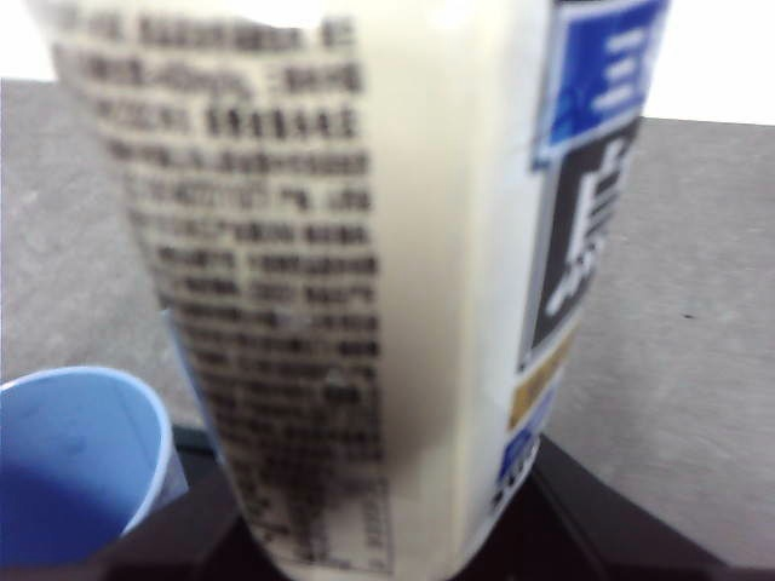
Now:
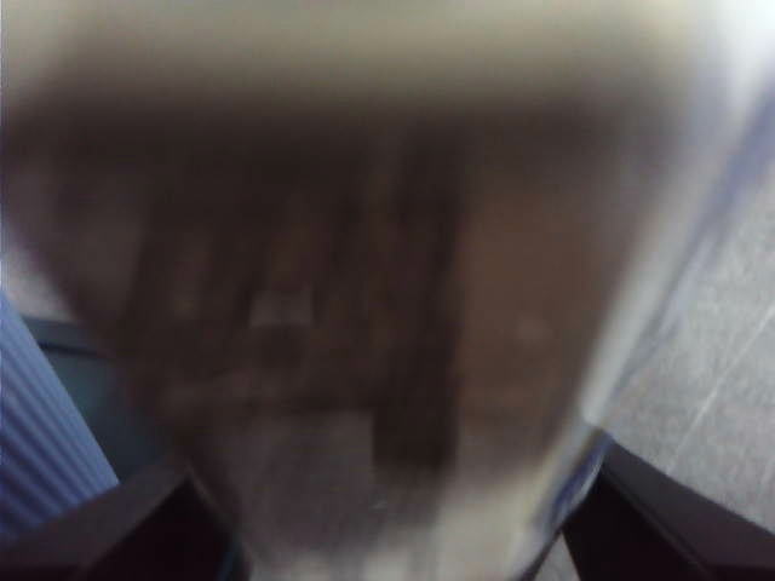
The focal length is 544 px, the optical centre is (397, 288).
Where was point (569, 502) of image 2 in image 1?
on the gripper
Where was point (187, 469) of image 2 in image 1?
on the gripper
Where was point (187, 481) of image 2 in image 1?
on the gripper
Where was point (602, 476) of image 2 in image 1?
on the gripper
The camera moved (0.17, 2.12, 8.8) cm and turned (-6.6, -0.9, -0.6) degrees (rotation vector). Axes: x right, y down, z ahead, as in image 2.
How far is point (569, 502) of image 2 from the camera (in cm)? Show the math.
Match in image 1: it moves with the camera, so can't triangulate
Depth ≈ 10.0 cm
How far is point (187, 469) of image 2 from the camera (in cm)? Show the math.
Match in image 1: it moves with the camera, so can't triangulate
Depth ≈ 9.1 cm
